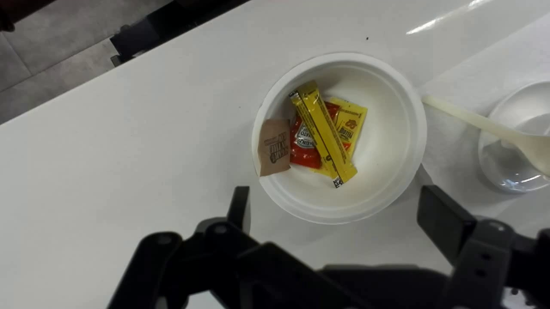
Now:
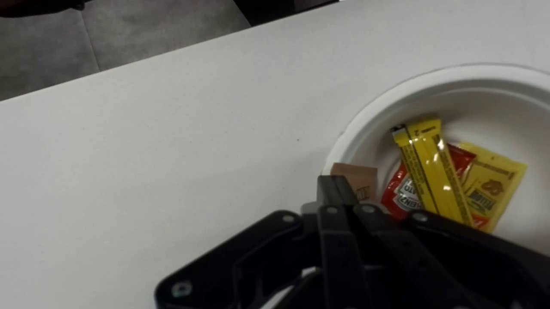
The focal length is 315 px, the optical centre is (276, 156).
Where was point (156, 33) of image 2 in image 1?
[78, 20]
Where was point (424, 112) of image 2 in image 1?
[305, 83]
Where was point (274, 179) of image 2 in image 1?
[222, 145]
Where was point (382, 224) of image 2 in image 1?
on the gripper
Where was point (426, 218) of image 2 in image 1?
on the gripper
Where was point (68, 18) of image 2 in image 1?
out of view
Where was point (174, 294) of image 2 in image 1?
on the gripper
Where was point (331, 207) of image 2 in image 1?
on the gripper
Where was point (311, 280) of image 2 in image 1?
on the gripper
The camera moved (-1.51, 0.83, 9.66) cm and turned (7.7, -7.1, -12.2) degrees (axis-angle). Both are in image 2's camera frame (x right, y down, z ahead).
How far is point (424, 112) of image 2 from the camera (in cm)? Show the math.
Same point in image 1: (305, 83)
Lens distortion: small
With the camera's turn undone = (305, 83) rotated by (-7.7, 7.1, 12.2) degrees = (354, 137)
Disparity in x = 354 - 424 = -70 px
Pixels from centre = 354 - 276 = 78 px
Depth = (focal length × move right - pixels from centre × move ahead) / disparity = (315 × (-1.51) - 78 × 9.66) / (-70) = (-475.65 - 753.48) / (-70) = -1229.13 / (-70) = 17.6 cm
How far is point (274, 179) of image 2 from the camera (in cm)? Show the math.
Same point in image 1: (222, 145)
Lens distortion: small
With the camera's turn undone = (222, 145) rotated by (-7.7, 7.1, 12.2) degrees = (260, 180)
Disparity in x = 260 - 274 = -14 px
Pixels from centre = 260 - 276 = -16 px
Depth = (focal length × move right - pixels from centre × move ahead) / disparity = (315 × (-1.51) - (-16) × 9.66) / (-14) = (-475.65 - (-154.56)) / (-14) = -321.09 / (-14) = 22.9 cm
